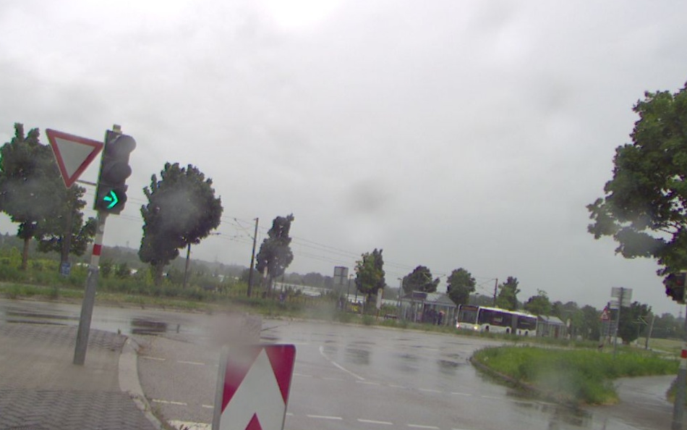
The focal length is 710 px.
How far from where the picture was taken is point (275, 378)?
1203 centimetres

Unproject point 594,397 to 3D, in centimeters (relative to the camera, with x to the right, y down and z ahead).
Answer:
(555, 393, 1606)

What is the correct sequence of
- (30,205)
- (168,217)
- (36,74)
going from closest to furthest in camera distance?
1. (36,74)
2. (30,205)
3. (168,217)

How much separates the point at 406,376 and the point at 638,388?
431 inches

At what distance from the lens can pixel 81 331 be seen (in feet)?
43.6

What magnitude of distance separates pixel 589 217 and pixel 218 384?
584 inches

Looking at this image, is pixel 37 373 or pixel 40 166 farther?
pixel 40 166

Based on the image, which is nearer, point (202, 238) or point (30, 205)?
point (30, 205)

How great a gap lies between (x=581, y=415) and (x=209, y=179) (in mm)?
39170

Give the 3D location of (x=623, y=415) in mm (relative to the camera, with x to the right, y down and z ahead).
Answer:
(5793, 4017, 14996)

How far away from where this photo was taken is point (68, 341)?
1213 cm

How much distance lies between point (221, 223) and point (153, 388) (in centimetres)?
4313

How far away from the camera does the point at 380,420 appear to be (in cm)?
965

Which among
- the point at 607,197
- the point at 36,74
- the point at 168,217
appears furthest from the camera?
the point at 168,217

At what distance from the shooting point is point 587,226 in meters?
21.7

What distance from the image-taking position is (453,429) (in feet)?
32.2

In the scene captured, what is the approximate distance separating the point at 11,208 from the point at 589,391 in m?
35.9

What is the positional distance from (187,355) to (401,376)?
16.7 feet

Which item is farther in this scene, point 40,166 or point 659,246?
point 40,166

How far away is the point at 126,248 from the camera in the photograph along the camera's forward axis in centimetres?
1005

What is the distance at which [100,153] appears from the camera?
10140 mm

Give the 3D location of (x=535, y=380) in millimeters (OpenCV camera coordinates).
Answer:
(4686, 3927, 17622)

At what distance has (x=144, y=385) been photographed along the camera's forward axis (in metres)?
9.39
